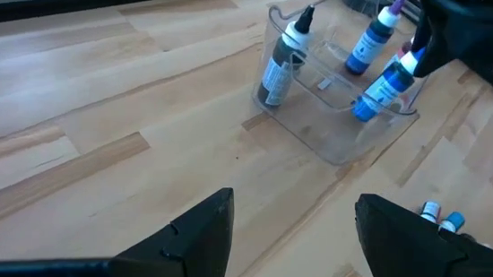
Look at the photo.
Based on the photo, the length of the dark bottle at (x=280, y=59) is estimated at twelve centimetres.
The estimated width of the dark bottle at (x=280, y=59) is three centimetres.
